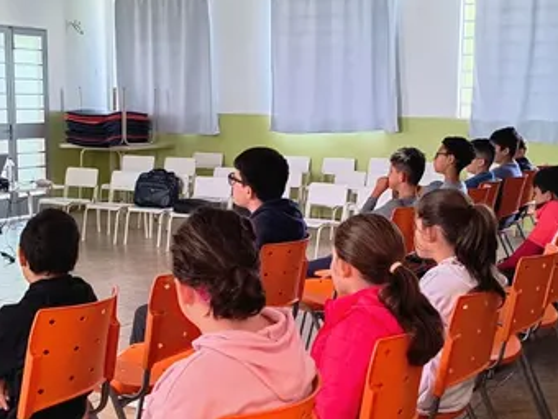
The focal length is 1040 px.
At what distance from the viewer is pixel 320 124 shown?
11138 mm

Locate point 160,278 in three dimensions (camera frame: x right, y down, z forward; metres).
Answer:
(-0.40, 0.23, 3.45)

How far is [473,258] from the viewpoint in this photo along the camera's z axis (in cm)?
345

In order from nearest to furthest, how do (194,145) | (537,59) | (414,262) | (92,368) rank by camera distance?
(92,368)
(414,262)
(537,59)
(194,145)

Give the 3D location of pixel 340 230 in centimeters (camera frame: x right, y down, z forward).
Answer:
(17, 6, 293)

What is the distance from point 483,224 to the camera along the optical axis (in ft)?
11.4

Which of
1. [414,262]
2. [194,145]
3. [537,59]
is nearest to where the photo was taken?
[414,262]

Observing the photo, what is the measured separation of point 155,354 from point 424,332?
1.05 meters

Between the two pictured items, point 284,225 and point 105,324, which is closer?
point 105,324

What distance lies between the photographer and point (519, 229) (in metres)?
8.66

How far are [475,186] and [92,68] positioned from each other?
6.47m

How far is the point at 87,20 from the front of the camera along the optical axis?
39.9ft

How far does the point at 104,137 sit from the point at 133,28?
145 centimetres

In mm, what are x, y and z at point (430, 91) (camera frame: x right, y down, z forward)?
(1574, -1222, 10823)

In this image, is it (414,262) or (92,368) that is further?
(414,262)

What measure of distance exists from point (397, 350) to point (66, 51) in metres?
9.88

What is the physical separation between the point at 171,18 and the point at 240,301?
1004 centimetres

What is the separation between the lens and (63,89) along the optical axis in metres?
11.8

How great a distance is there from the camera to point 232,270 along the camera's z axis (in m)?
2.13

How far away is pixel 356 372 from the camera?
8.71ft

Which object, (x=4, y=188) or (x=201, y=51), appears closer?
(x=4, y=188)

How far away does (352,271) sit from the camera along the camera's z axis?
288 centimetres

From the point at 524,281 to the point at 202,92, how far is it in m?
8.28
